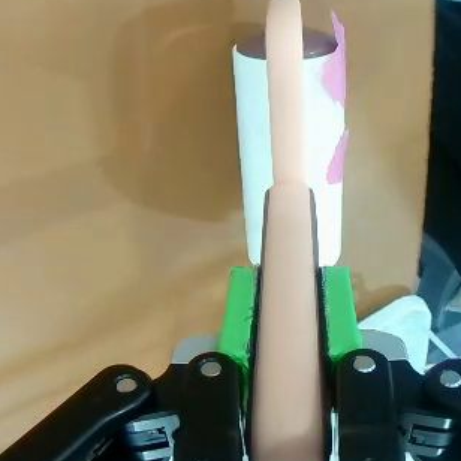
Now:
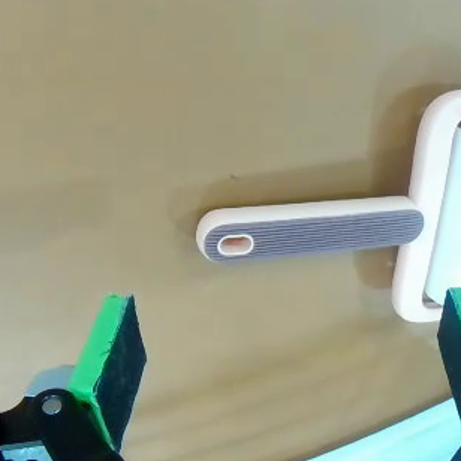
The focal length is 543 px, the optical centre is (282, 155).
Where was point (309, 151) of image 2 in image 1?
[17, 92]
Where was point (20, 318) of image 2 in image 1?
out of view
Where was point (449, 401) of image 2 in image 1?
[287, 369]
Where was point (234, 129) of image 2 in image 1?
out of view
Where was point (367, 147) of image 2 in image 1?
[96, 78]
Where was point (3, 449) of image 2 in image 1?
on the gripper
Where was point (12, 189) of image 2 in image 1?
out of view
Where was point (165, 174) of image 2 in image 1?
out of view
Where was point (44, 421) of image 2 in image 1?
on the gripper
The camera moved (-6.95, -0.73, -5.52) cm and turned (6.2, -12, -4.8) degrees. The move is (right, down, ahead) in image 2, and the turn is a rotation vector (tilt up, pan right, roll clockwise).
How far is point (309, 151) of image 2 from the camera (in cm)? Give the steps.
Same point in image 1: (17, 92)
Lens distortion: too large to triangulate
Estimated depth ≈ 26.0 cm
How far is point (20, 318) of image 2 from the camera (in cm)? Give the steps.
Same point in image 1: out of view, so can't triangulate
Estimated depth ≈ 23.9 cm
